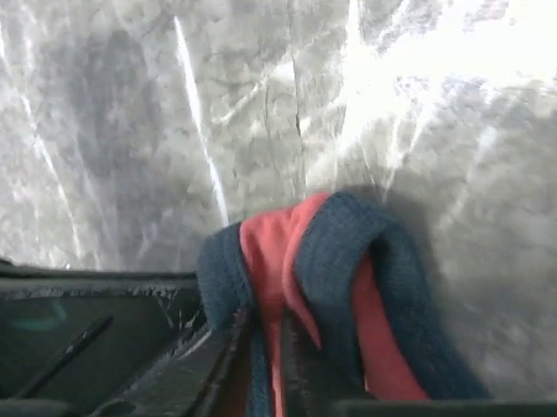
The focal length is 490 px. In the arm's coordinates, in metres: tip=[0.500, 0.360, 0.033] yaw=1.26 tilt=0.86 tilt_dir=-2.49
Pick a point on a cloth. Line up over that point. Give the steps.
Cloth: at (327, 257)
Where the gripper would land: (263, 319)
Error right in the image: about 0.025 m
Error up in the image: about 0.028 m
Image right, in the arm's axes = (cos(yaw), sin(yaw)) = (cos(1.26), sin(1.26)) = (0.306, 0.952)
Image up, in the arm's axes = (-sin(yaw), cos(yaw)) = (-0.952, 0.306)
Move = error right * image right + error up * image up = 0.025 * (0.306, 0.952) + 0.028 * (-0.952, 0.306) = (-0.019, 0.032) m
Goal = tip + move = (0.500, 0.360) + (-0.019, 0.032) = (0.481, 0.392) m
Distance to move = sqrt((-0.019)^2 + 0.032^2) = 0.037 m
Lined up already (within 0.02 m)? 0.037 >= 0.02, so no
